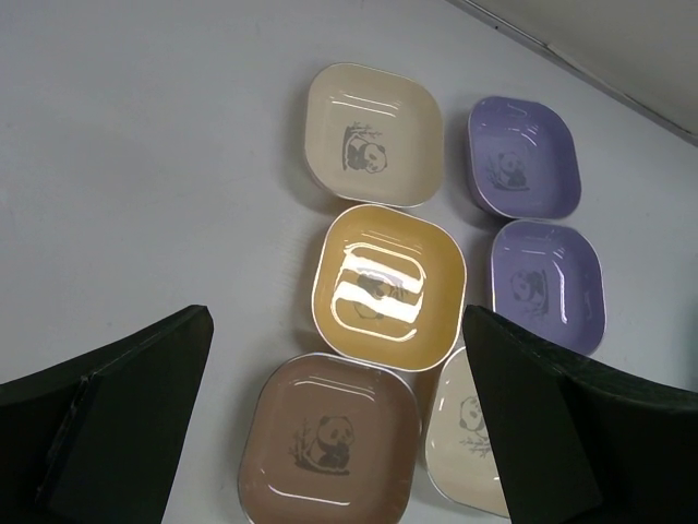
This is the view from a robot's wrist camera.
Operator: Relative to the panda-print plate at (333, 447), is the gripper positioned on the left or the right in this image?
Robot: right
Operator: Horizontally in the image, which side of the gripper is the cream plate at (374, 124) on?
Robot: right
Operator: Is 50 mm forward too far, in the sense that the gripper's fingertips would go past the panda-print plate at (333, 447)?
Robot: Yes.
